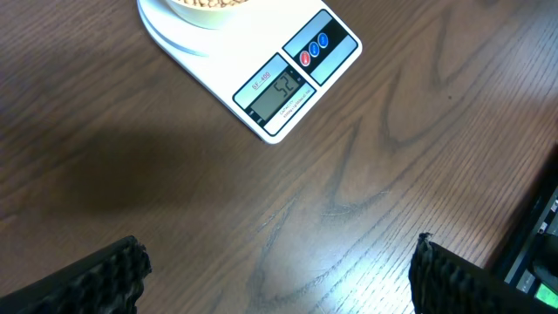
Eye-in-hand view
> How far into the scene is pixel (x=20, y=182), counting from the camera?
It's roughly 251 mm from the lens.
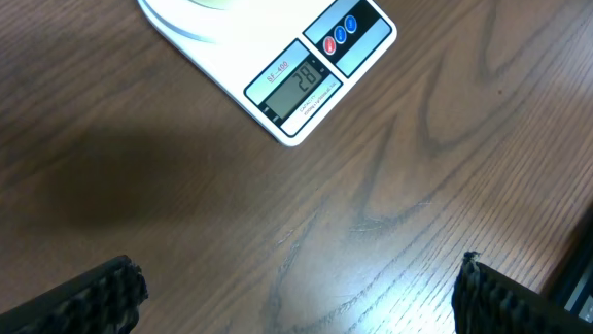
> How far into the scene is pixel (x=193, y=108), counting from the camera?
It's roughly 283 mm from the lens.
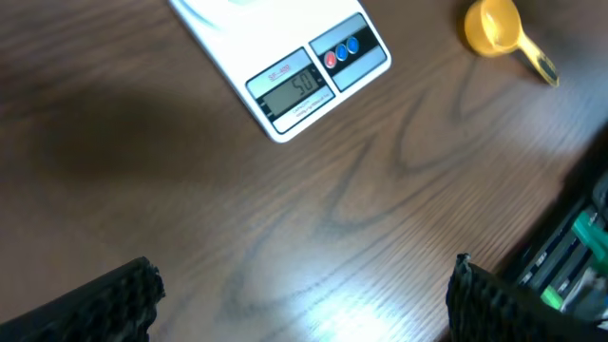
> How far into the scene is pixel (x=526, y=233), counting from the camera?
It's roughly 348 mm from the lens.
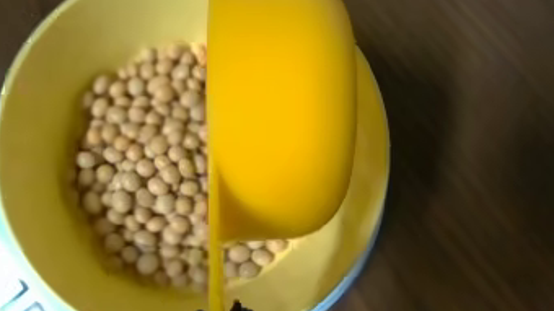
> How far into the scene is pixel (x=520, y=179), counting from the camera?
It's roughly 259 mm from the lens.
